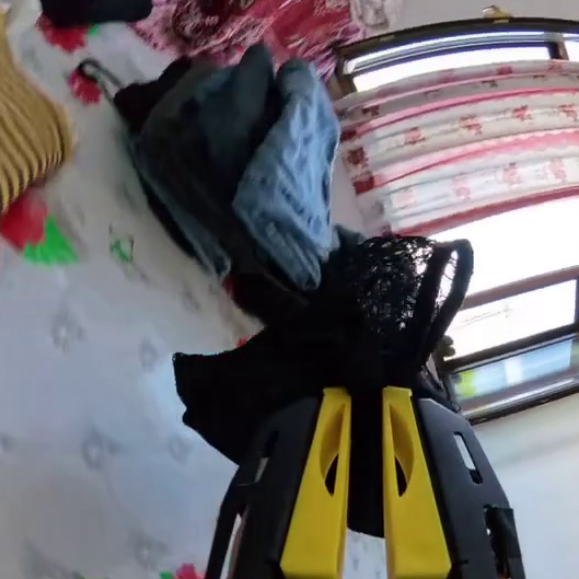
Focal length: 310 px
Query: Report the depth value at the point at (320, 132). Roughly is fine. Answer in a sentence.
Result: The distance between the lens and the point at (320, 132) is 53cm.
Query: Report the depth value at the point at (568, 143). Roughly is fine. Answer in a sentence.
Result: The distance between the lens and the point at (568, 143) is 130cm.
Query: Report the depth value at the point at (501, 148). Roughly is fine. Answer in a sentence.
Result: The distance between the lens and the point at (501, 148) is 143cm.
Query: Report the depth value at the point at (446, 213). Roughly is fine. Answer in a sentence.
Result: The distance between the lens and the point at (446, 213) is 166cm.
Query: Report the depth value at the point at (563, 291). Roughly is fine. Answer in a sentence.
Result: The distance between the lens and the point at (563, 291) is 192cm.
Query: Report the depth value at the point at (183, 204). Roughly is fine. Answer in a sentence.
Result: The distance between the lens and the point at (183, 204) is 51cm.
